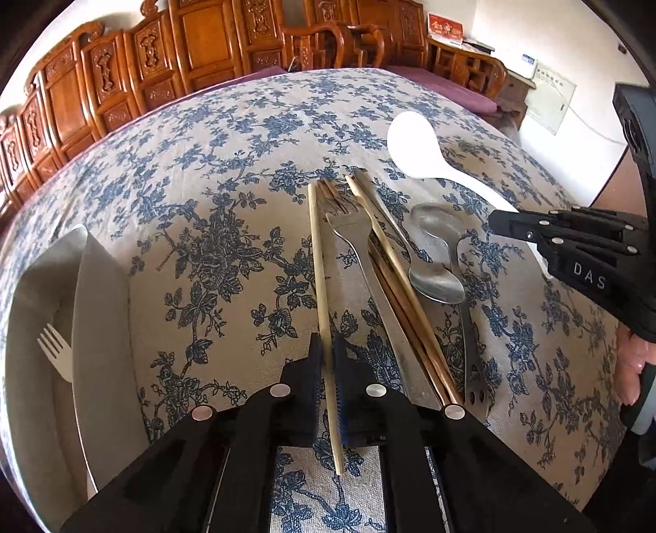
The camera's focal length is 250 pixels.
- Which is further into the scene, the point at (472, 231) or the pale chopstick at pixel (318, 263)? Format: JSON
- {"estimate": "point at (472, 231)"}
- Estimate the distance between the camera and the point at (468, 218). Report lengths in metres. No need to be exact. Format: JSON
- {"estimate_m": 0.18}
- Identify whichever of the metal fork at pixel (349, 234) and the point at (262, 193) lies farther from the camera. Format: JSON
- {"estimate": "point at (262, 193)"}
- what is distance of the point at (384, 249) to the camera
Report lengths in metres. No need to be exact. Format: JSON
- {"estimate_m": 0.16}
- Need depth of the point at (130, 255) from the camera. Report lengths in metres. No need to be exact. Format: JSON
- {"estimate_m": 0.16}
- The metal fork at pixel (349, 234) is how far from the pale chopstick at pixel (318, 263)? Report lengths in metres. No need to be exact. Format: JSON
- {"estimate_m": 0.03}
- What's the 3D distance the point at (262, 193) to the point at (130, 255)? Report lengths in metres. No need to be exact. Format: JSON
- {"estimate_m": 0.12}
